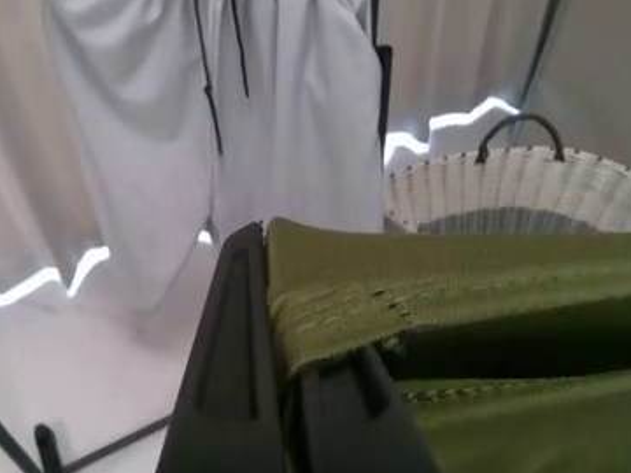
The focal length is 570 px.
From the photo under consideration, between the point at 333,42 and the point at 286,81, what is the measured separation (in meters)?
0.068

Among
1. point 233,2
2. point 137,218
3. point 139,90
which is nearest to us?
point 233,2

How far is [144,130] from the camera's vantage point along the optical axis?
0.759 metres

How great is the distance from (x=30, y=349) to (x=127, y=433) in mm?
380

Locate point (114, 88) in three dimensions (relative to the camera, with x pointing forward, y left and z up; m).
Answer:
(0.701, 0.255, 0.190)

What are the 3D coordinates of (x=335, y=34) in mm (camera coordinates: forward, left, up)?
(591, -18, 203)

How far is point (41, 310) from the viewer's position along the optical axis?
1431 mm

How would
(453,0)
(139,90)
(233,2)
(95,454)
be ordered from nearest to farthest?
(233,2) < (139,90) < (95,454) < (453,0)

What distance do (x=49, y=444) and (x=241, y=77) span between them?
921mm

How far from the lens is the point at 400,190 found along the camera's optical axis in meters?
1.149

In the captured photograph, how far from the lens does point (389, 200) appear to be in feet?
3.750

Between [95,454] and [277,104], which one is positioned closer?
[277,104]

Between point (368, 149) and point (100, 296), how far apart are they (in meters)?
1.054

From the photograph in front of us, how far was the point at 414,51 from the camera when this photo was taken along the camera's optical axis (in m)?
1.719

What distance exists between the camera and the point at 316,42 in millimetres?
606

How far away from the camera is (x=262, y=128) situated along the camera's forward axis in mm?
694

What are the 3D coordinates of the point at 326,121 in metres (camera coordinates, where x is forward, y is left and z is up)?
(0.665, -0.011, 0.130)

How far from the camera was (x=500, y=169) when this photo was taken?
116.0 centimetres

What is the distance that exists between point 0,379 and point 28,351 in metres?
0.096

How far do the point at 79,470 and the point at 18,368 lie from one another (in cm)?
34.4

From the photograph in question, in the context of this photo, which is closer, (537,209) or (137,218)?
(137,218)

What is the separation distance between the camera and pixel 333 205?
0.748m

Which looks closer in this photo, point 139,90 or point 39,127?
point 139,90
